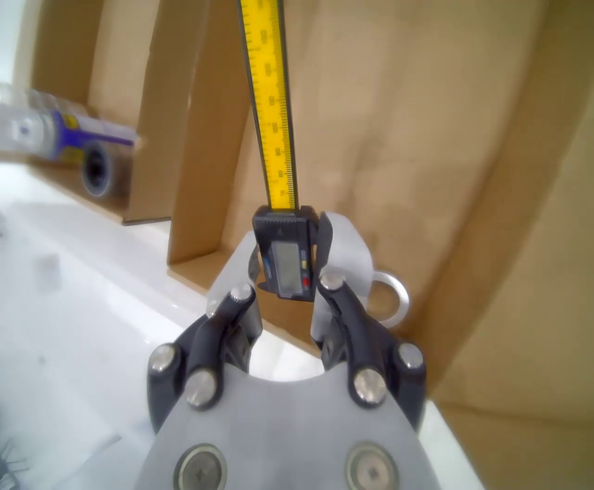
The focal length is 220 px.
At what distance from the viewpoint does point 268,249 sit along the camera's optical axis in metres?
0.119

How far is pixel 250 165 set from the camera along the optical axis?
0.705 ft

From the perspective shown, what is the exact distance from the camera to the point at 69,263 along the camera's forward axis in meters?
0.376

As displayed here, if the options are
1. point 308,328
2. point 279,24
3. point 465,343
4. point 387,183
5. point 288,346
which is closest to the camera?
point 279,24

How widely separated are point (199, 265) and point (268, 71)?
6.73 inches

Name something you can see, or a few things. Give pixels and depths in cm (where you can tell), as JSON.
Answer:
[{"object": "metal ring", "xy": [391, 296]}, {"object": "digital caliper", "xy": [286, 264], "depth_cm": 12.3}]

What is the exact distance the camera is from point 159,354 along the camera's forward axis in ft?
0.225

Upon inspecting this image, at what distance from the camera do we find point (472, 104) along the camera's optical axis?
0.144m

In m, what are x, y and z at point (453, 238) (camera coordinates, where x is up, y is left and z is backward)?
(-0.001, -0.121, -0.159)

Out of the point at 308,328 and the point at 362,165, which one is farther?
the point at 362,165

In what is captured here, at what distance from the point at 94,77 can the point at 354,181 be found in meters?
0.370

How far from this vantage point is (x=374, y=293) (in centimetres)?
19.2

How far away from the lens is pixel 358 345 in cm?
6.7

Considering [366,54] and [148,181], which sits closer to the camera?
[366,54]

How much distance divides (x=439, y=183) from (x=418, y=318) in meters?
0.106

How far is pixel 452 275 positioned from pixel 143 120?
0.263 m

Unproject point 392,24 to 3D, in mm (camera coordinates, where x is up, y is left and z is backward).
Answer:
(156, -76, -152)

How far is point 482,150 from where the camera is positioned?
147 millimetres
